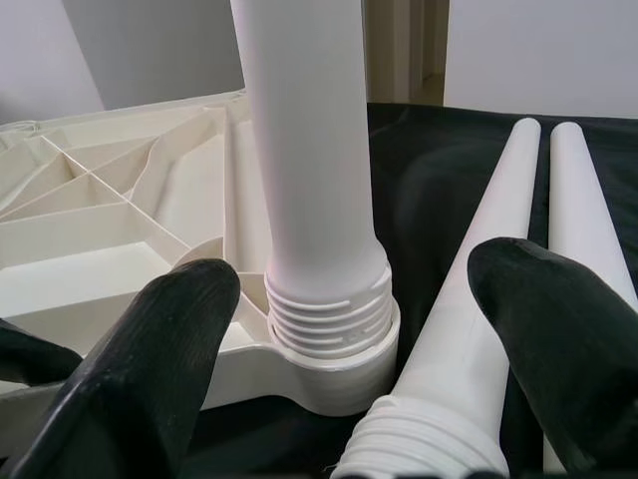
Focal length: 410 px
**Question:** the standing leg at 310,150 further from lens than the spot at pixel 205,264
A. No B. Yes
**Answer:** B.

